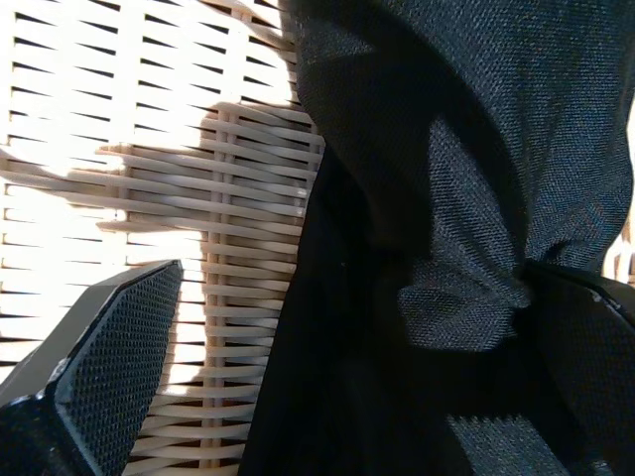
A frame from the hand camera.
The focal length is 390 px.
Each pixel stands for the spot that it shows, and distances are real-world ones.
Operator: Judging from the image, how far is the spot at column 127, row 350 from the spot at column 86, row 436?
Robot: 1.8 cm.
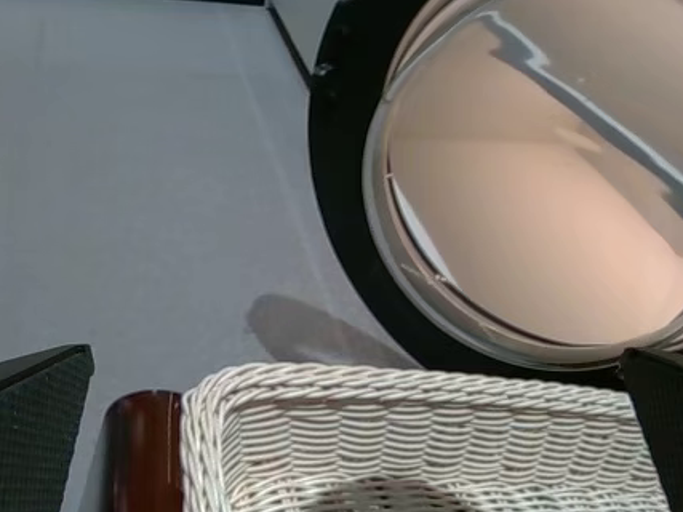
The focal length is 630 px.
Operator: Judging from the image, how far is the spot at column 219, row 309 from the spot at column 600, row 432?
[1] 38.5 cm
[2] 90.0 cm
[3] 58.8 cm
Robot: 3
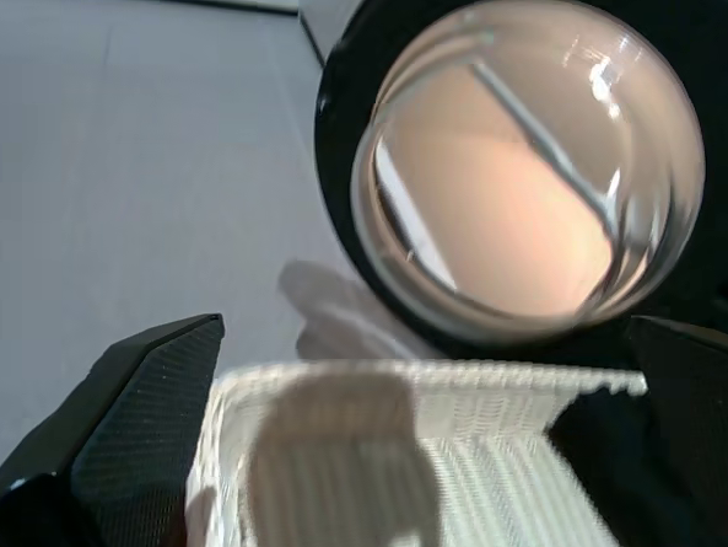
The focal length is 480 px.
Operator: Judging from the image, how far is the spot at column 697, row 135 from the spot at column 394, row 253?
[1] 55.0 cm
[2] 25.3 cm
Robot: 2
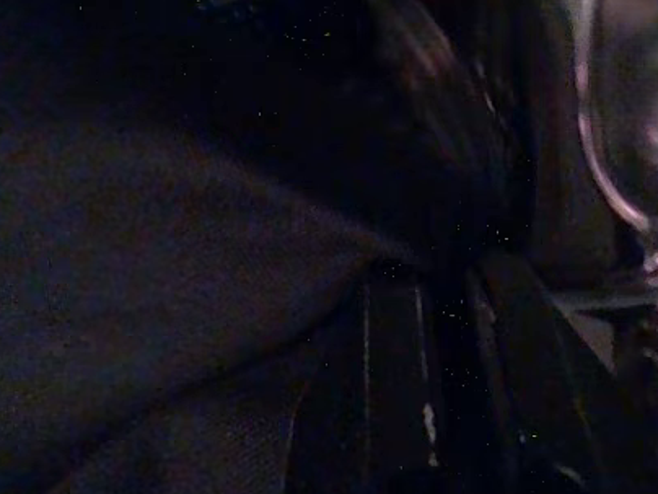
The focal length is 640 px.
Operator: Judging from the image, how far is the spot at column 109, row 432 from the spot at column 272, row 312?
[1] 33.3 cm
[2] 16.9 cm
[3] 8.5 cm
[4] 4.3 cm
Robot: 4
